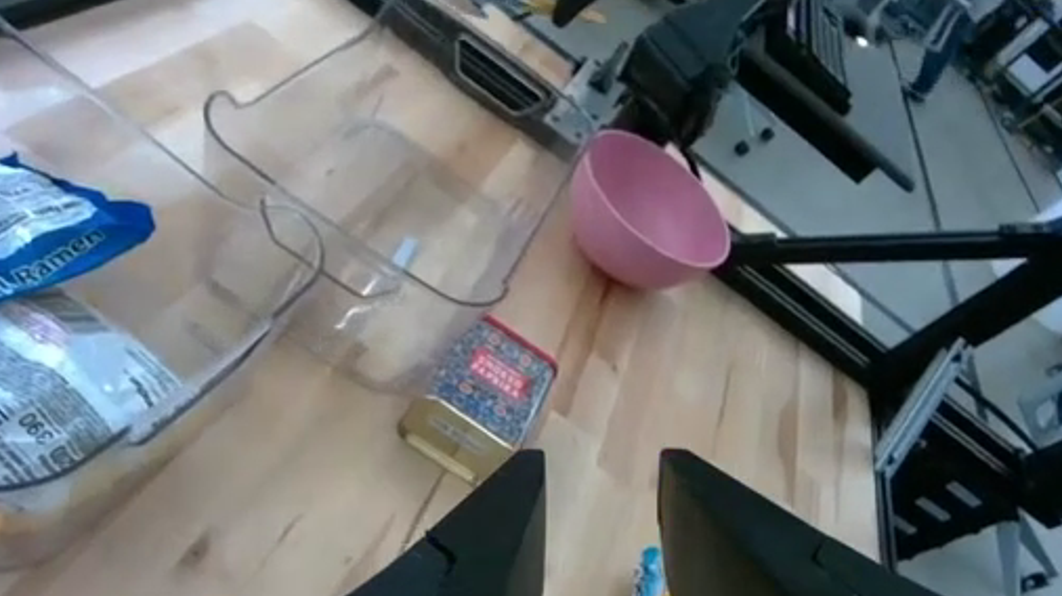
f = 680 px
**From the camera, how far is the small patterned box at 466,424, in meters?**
Roughly 0.369 meters

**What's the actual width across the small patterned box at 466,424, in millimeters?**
Roughly 62 millimeters

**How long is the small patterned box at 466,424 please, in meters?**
Roughly 0.090 meters

